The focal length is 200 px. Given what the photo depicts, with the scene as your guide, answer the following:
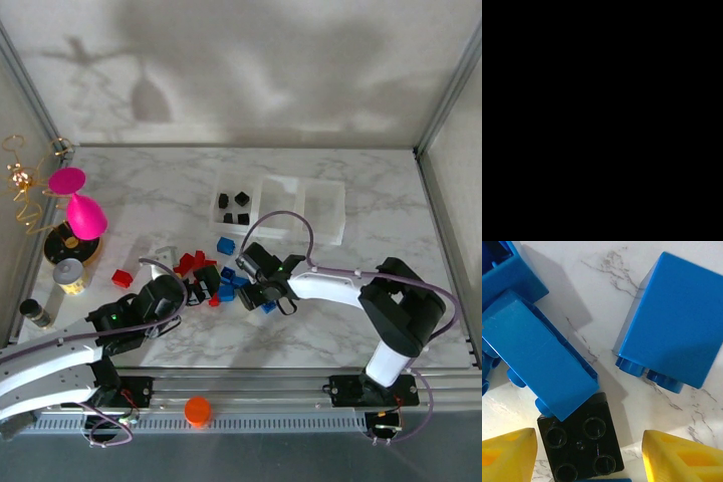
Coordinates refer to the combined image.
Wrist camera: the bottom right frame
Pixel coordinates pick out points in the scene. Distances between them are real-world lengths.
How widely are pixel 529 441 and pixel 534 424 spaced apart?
23 millimetres

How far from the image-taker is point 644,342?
6.9cm

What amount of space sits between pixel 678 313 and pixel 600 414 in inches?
1.90

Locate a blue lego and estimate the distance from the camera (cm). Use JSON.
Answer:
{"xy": [536, 356], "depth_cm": 6.8}

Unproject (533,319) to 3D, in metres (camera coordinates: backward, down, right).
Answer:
(-0.067, -0.014, -0.024)

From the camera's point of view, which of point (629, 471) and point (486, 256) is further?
point (629, 471)

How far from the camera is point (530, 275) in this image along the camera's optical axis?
6.7 cm

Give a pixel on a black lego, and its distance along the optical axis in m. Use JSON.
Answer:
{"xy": [581, 442], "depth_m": 0.082}

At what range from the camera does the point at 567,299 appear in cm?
9.8

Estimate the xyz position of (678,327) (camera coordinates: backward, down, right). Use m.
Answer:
(-0.069, -0.012, 0.026)

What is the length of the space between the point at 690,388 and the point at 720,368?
1.7 centimetres

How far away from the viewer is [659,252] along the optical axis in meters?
0.098

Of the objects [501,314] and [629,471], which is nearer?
[501,314]

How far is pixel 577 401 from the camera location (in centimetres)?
7.0

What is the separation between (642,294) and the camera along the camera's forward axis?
0.076m

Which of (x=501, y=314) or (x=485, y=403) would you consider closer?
(x=501, y=314)

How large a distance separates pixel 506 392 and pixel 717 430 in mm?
111

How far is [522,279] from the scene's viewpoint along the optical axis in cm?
6.6

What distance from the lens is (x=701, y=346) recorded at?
7.0 centimetres
